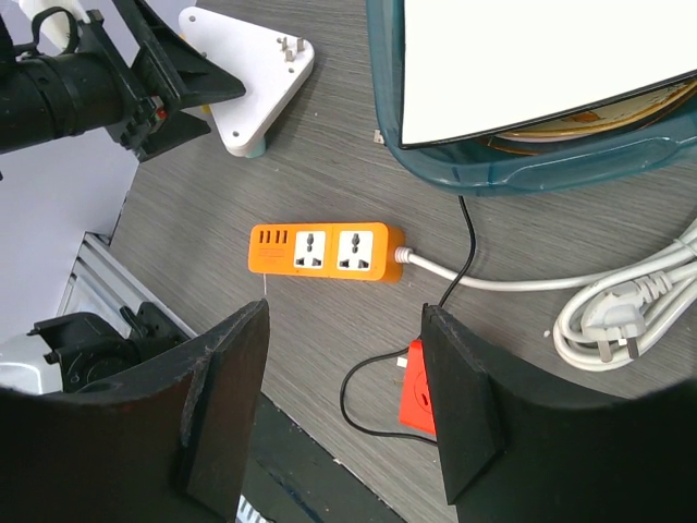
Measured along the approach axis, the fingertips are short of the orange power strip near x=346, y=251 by 0.162 meters.
